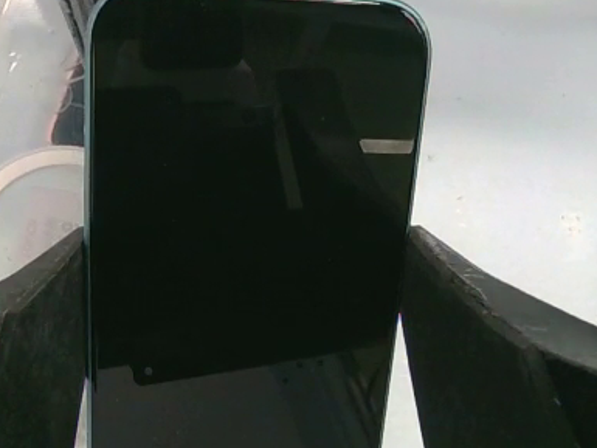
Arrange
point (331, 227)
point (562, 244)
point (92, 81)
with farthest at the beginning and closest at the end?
point (562, 244) → point (331, 227) → point (92, 81)

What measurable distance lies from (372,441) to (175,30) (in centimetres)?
10.9

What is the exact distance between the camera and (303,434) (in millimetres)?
152

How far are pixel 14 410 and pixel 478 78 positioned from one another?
0.922 feet

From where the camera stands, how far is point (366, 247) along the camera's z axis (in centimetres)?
14.0

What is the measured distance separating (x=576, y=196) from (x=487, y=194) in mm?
43

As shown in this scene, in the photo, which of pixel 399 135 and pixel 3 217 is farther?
pixel 3 217

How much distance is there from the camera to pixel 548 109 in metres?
0.31

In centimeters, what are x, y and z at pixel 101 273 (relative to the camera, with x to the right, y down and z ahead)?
(-4.2, 1.0, 12.8)

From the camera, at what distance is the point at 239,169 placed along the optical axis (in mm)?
129

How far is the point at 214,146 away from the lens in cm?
12.6

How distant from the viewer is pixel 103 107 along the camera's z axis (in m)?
0.12

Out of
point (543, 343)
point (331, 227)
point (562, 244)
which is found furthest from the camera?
point (562, 244)

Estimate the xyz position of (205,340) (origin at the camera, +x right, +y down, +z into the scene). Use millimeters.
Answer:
(-21, 26, 138)

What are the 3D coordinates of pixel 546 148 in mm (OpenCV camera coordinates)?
(124, -38, 308)

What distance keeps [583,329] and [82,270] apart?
9.5 cm

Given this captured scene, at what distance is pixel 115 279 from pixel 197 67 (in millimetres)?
48

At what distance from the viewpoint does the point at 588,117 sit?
312 millimetres

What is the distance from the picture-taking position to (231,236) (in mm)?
133

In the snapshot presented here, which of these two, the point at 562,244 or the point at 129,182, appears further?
the point at 562,244

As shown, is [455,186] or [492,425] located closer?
[492,425]

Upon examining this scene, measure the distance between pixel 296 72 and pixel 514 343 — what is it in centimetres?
6.8

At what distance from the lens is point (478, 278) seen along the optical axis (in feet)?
0.38
